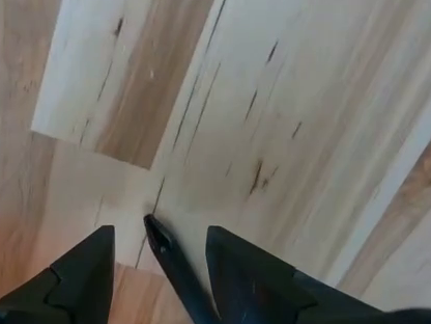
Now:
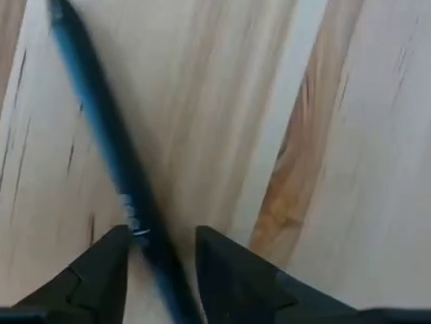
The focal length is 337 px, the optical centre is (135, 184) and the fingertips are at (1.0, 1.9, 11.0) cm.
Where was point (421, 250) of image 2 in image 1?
out of view
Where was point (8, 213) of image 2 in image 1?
[184, 153]
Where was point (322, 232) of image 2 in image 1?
out of view
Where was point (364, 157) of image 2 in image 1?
out of view
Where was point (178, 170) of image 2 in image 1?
[348, 125]
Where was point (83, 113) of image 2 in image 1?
[271, 63]
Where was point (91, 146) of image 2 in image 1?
[272, 95]
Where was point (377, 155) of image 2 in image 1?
out of view
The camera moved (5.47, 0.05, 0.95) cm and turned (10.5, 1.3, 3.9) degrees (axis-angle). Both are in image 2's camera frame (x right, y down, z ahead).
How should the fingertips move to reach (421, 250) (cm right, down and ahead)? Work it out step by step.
Same point in image 1: out of view, so can't triangulate
Depth by eye ≈ 11.3 cm
Right of the camera = (x - centre x) · depth / focal length = (421 - 135) · 11.3 / 337 = 9.6 cm
Down from the camera = (y - centre y) · depth / focal length = (250 - 184) · 11.3 / 337 = 2.2 cm
Offset = (right, down, depth) - fingertips = (9.6, 2.2, 11.3) - (1.0, 1.9, 11.0) = (8.6, 0.3, 0.3) cm
Between the fingers? no
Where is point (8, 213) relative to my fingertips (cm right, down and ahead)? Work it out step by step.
Same point in image 1: (184, 153)
Lens distortion: small
With the camera's turn undone = (184, 153) rotated by (-10.5, -1.3, -3.9) degrees = (176, 212)
Parallax in x = 176 - 8 = 168 px
Pixels from centre = 176 - 135 = 41 px
Depth = (focal length · move right - pixels from centre · move ahead) / parallax = (337 · 5.47 - 41 · 0.95) / 168 = (1843.39 - 38.95) / 168 = 1804.44 / 168 = 10.7 cm
Right of the camera = (x - centre x) · depth / focal length = (8 - 135) · 10.7 / 337 = -4.0 cm
Down from the camera = (y - centre y) · depth / focal length = (213 - 184) · 10.7 / 337 = 0.9 cm
Offset = (right, down, depth) - fingertips = (-4.0, 0.9, 10.7) - (1.0, 1.9, 11.0) = (-5.0, -1.0, -0.3) cm
Between the fingers? no
